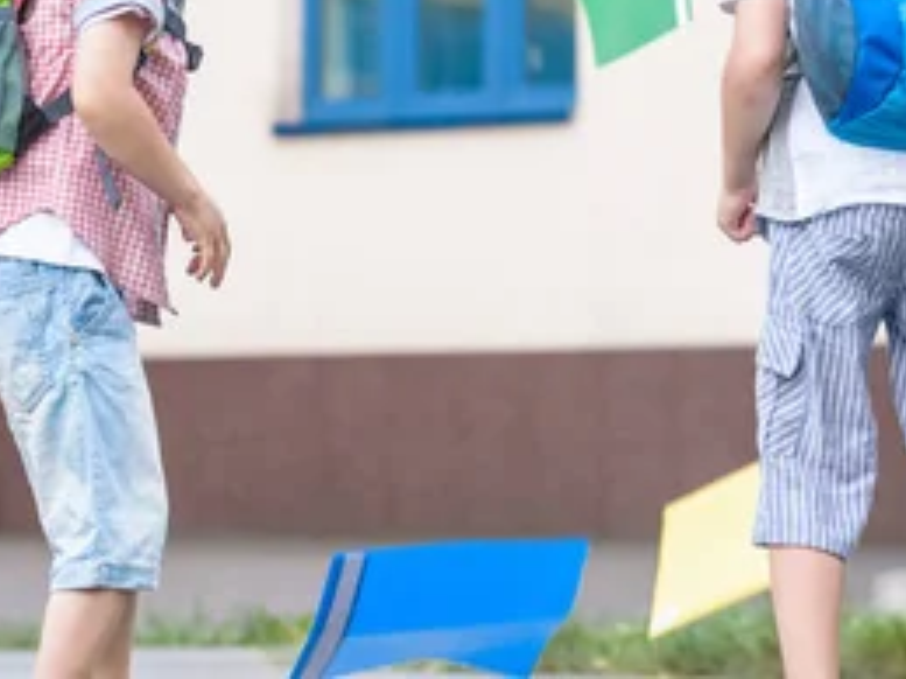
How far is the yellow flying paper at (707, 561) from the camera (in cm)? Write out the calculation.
Edges: (755, 463), (650, 637)
Physical size ~ 38.9 cm
Apparent size = sqrt((755 - 650)**2 + (637 - 463)**2) = 203 px
Focal length ~ 7370 px
Depth = focal length * physical size / apparent size = 7370 * 38.9 / 203 = 1412.3 cm
